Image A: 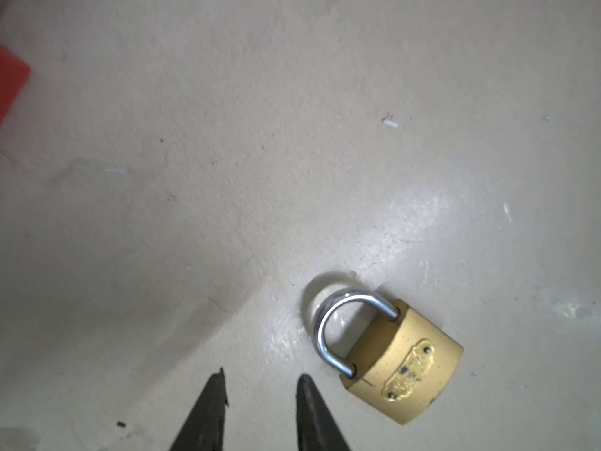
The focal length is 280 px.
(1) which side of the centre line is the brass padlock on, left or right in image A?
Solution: right
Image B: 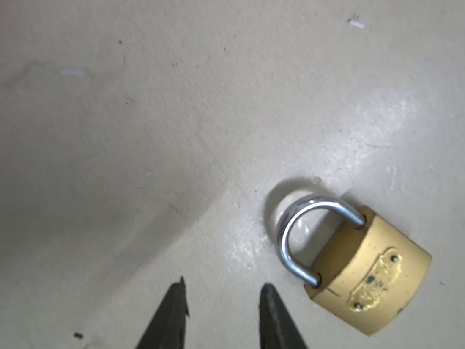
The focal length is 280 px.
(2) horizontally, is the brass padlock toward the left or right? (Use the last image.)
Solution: right
